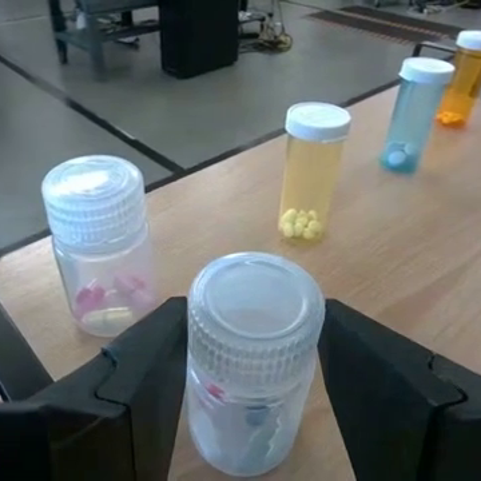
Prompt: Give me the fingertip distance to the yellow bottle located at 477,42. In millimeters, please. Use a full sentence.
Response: The distance separating the yellow bottle located at 477,42 from the fingertips is 280 millimeters.

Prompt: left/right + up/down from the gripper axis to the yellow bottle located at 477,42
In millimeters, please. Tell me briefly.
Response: Move 159 millimeters right and 84 millimeters up.

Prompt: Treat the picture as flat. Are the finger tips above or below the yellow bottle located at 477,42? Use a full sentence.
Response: In the picture, the finger tips are below the yellow bottle located at 477,42.

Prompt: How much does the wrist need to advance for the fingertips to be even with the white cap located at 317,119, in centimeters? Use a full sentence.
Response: Along the gripper's pointing direction, the white cap located at 317,119 lies ahead of the fingertips by 8.8 centimeters.

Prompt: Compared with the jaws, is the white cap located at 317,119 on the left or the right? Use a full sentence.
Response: Measured against the claw, the white cap located at 317,119 lies right.

